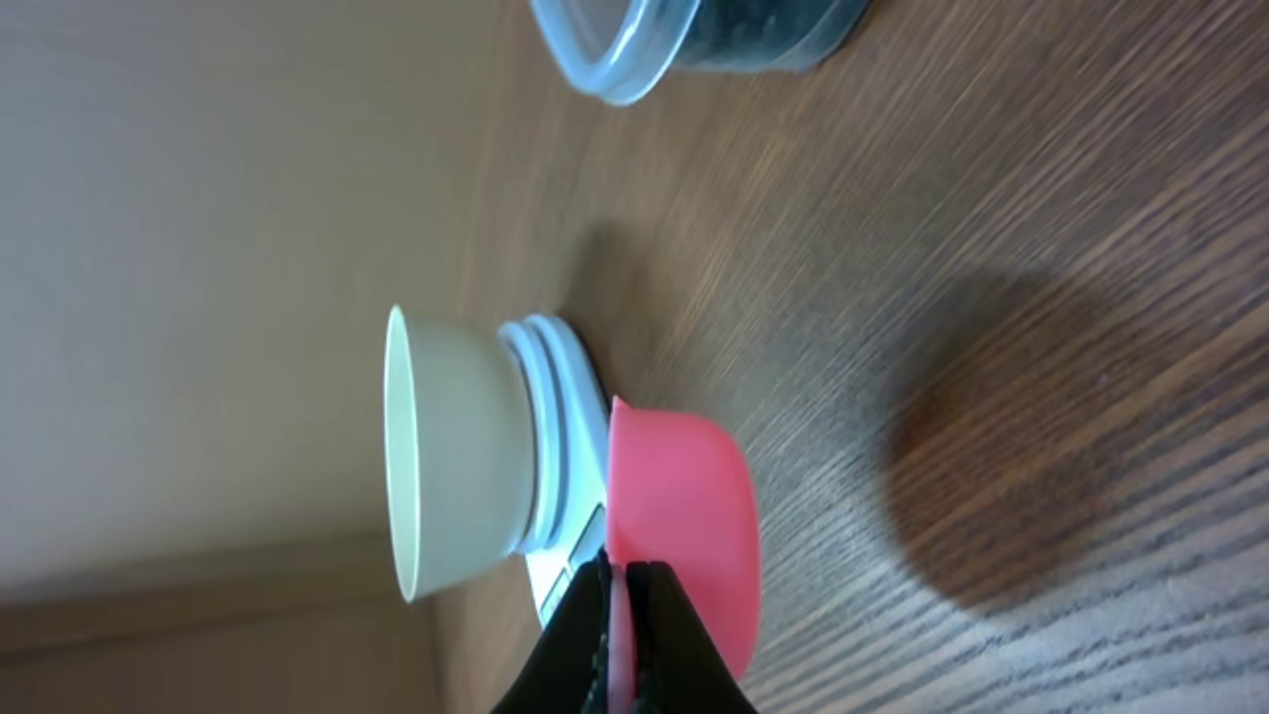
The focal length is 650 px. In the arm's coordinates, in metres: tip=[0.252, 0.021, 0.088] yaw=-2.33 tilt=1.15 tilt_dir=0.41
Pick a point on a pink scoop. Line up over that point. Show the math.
Pink scoop: at (681, 488)
Going straight down, the gripper lands at: (1046, 506)
Error right in the image ≈ -0.033 m
Error up in the image ≈ 0.004 m
Image right, in the arm's axes = (cos(yaw), sin(yaw)) = (cos(-2.33), sin(-2.33)) = (-0.688, -0.725)
Image up, in the arm's axes = (-sin(yaw), cos(yaw)) = (0.725, -0.688)
Move = error right · image right + error up · image up = -0.033 · (-0.688, -0.725) + 0.004 · (0.725, -0.688) = (0.026, 0.021) m
Goal = tip + move = (0.252, 0.021) + (0.026, 0.021) = (0.278, 0.042) m
Length of the move = √(0.026² + 0.021²) = 0.033 m
Lined up already (within 0.02 m)? 0.033 ≥ 0.02, so no
